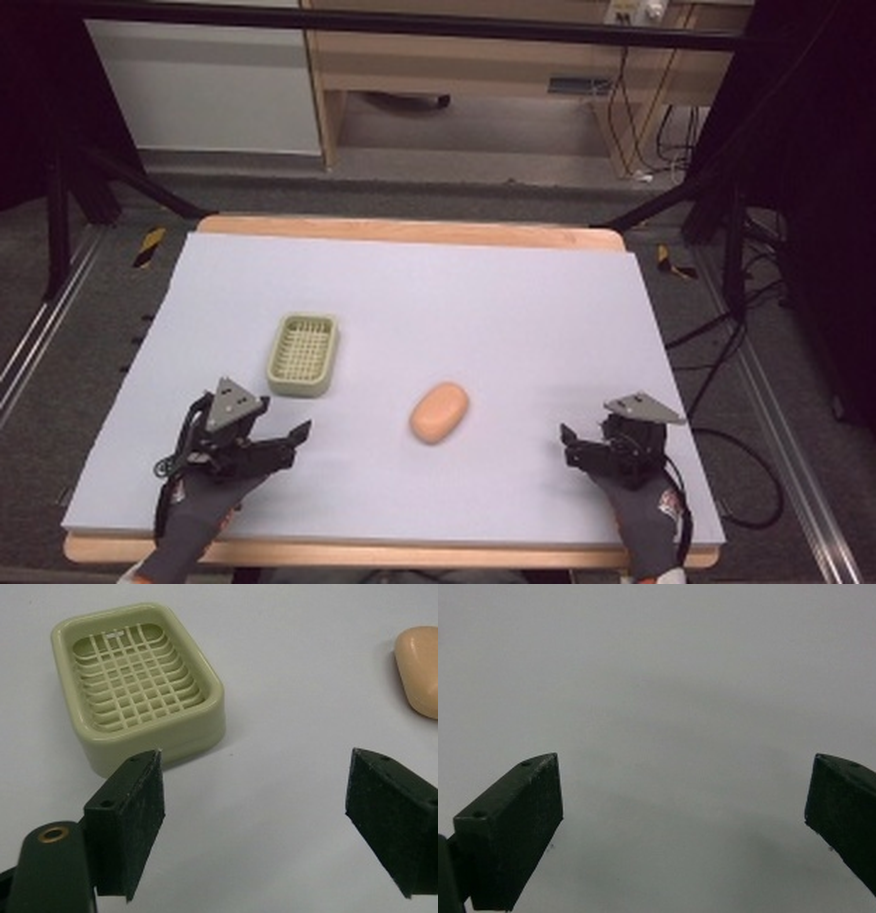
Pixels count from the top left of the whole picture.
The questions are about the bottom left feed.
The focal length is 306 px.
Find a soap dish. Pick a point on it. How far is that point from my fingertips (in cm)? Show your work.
Where the fingertips would meet: pixel (250, 773), depth ≈ 11.4 cm
Soap dish: pixel (135, 683), depth ≈ 19.7 cm
Ahead = object depth - fingertip depth = 19.7 - 11.4 = 8.3 cm
Right of the fingertips ≈ -6.7 cm
Down from the fingertips ≈ -5.3 cm
Distance = sqrt(ahead^2 + right^2 + down^2) = sqrt(8.3^2 + (-6.7)^2 + (-5.3)^2) = 11.9 cm
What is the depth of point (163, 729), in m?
0.161
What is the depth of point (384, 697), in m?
0.221
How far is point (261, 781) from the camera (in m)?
0.177
